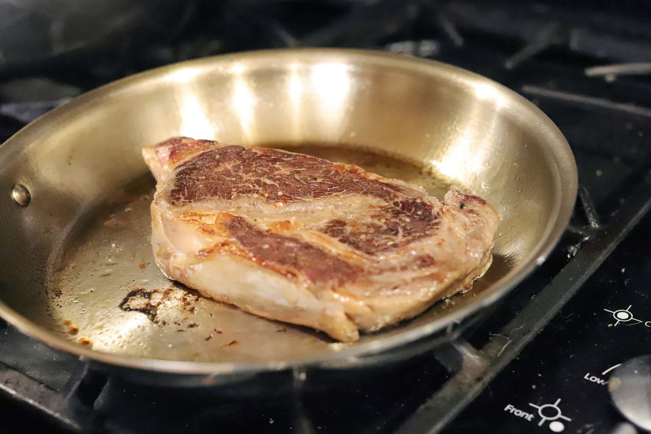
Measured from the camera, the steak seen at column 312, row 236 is 0.427m away.
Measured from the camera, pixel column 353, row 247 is 0.420m away.
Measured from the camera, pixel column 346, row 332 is 0.404m away.
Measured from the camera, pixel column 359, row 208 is 0.445m away.
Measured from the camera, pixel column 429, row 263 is 0.412m away.
